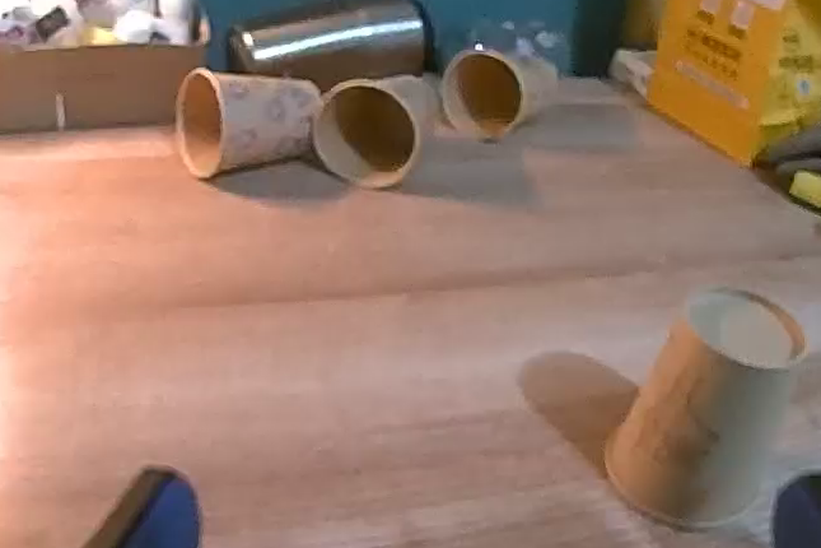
Q: The cup at (691, 451) is the target. Does the cardboard box at (41, 89) need to go farther from the camera or closer to it to reach it? Answer with one word.
A: Closer.
Q: Which way across the photo must the cup at (691, 451) be dragged so that it reaches the cardboard box at (41, 89)? Answer right or left.
A: Left.
Q: From the cup at (691, 451), which vertical direction in the image leads to the cardboard box at (41, 89)? Say up or down.
A: Up.
